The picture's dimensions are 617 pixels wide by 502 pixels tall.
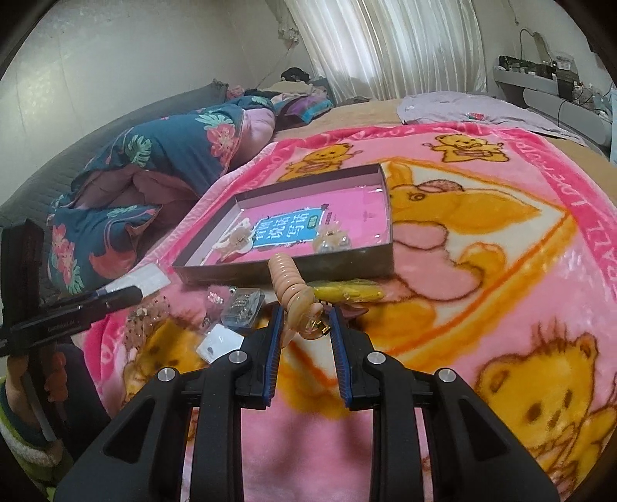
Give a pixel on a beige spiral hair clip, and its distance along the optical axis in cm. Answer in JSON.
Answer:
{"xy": [290, 289], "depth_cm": 12.9}

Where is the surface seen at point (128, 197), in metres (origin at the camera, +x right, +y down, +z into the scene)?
(-0.574, -0.182, 0.592)

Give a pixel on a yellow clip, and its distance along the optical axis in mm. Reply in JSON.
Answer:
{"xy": [347, 293], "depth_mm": 194}

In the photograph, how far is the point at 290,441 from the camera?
5.10 inches

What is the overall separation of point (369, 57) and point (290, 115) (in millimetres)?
1658

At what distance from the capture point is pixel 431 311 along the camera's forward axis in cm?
18.6

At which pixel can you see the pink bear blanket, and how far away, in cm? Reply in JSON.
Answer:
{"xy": [501, 239], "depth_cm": 20.6}

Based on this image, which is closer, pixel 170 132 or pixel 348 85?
pixel 170 132

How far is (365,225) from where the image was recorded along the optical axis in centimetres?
30.2

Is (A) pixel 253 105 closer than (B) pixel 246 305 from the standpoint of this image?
No

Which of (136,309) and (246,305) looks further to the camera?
(136,309)

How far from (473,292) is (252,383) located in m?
0.21

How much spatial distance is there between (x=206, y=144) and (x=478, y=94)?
9.193ft

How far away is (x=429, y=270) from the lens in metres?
0.22

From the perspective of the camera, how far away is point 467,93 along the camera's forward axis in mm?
1651

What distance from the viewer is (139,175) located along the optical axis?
567 mm

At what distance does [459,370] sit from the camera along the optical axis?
13.3 cm

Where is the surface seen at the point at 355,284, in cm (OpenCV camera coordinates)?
(4.2, 2.7, 20.1)

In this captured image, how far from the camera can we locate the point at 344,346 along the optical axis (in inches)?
3.30

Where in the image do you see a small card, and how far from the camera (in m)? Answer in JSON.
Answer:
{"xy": [219, 341], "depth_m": 0.207}

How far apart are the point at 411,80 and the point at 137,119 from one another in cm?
256.8
